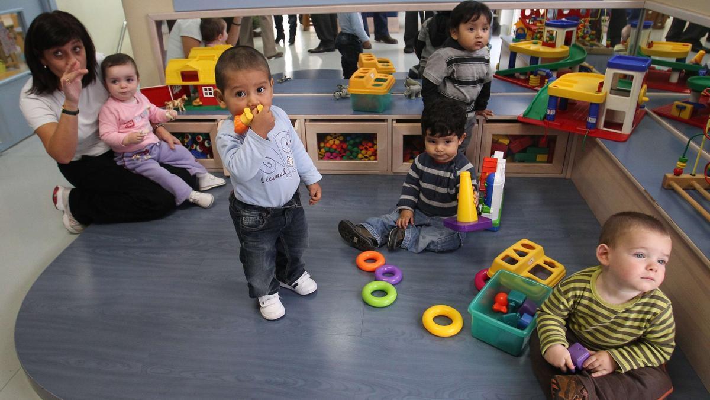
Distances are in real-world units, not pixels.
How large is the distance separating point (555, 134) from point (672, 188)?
72 cm

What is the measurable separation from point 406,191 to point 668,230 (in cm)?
87

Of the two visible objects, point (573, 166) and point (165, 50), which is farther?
point (165, 50)

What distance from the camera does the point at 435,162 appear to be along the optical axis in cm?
189

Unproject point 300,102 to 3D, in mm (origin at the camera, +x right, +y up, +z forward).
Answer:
(-275, 493, 2559)

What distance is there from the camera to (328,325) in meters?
1.54

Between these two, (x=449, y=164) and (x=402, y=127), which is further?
(x=402, y=127)

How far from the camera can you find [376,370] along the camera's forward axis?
1367 mm

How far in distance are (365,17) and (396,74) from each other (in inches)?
39.6

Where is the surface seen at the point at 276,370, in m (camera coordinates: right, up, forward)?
(-0.22, -0.47, 1.39)

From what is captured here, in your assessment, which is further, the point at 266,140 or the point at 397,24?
the point at 397,24

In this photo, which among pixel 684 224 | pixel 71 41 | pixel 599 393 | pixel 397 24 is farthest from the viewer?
pixel 397 24

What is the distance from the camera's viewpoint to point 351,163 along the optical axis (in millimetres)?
2457

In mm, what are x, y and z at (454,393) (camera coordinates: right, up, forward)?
(254, -495, 1289)

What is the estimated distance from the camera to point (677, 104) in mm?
2125

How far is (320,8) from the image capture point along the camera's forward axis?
7.83 feet

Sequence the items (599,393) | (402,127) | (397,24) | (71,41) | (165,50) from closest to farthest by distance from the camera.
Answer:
(599,393) → (71,41) → (402,127) → (165,50) → (397,24)

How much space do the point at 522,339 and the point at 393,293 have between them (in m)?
0.43

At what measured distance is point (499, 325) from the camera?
1355 mm

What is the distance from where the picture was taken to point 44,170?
2873mm

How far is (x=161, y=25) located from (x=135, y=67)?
67 cm

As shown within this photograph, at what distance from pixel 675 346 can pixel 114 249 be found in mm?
1934

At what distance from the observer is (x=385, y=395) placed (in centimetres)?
130
